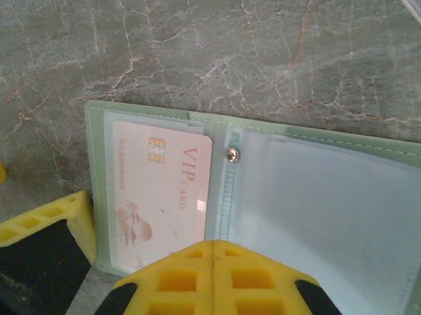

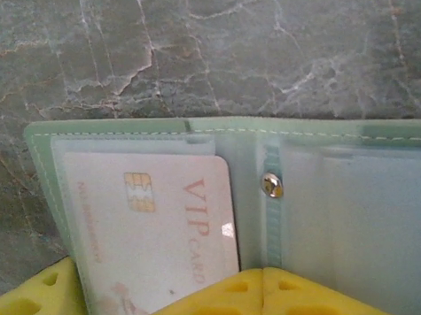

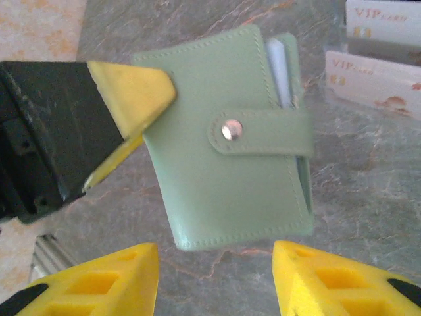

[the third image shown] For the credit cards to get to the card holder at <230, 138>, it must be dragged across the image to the left.
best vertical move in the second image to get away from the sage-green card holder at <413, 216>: down
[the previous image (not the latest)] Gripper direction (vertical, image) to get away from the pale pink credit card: down.
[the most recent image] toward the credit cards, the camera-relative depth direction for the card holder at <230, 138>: farther
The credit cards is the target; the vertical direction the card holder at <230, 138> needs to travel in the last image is up.
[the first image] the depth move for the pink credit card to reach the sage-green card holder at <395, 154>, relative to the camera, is closer
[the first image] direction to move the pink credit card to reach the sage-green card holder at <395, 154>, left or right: right
